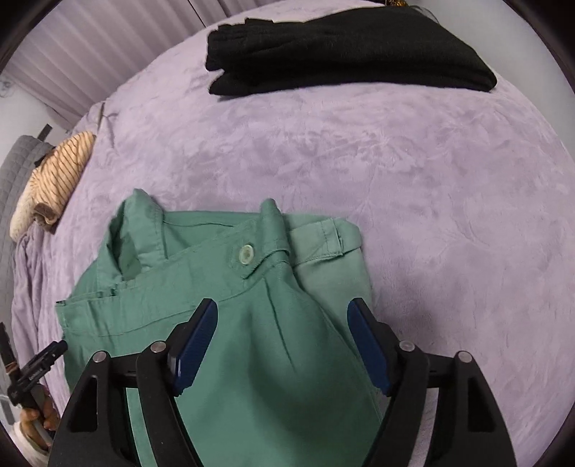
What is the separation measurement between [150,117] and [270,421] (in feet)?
1.76

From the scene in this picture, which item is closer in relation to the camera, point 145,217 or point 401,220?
point 401,220

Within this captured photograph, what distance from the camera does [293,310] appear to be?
0.14 meters

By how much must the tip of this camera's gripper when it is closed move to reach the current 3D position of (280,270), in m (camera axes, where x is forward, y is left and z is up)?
(0.020, 0.002, 0.019)

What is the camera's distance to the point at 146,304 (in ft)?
0.63

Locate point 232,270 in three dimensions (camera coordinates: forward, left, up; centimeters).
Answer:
(16.9, 3.9, -2.1)

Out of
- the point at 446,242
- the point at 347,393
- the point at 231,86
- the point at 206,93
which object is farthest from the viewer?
the point at 206,93

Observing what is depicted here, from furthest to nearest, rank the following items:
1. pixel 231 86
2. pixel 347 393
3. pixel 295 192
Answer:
pixel 231 86 > pixel 295 192 > pixel 347 393

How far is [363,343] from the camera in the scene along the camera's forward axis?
0.08m

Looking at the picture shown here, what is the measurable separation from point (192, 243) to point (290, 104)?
0.635ft

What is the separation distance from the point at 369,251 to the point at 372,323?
0.09 metres

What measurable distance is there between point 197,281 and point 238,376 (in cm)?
8.6

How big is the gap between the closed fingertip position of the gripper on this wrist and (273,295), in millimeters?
22

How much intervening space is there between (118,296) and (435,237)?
332 millimetres

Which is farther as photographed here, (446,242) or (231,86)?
(231,86)

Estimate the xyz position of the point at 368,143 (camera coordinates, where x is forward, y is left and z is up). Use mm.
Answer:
(180, -80, 94)

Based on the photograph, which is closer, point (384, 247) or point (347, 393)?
point (347, 393)

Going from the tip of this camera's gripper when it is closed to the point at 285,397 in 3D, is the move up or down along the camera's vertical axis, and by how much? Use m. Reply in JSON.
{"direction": "down", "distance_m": 0.070}

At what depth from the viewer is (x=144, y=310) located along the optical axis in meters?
0.19

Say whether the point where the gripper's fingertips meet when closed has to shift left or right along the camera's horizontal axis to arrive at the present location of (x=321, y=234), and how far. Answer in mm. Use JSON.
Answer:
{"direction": "right", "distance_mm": 26}

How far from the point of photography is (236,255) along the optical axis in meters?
0.17

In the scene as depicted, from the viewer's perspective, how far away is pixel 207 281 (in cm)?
17.4

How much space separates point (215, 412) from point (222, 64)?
391 millimetres

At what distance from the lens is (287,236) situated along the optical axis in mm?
160

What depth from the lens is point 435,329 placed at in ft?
0.42

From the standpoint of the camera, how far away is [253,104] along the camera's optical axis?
245mm

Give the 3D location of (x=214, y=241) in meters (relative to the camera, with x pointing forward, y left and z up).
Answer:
(0.184, 0.059, 0.003)
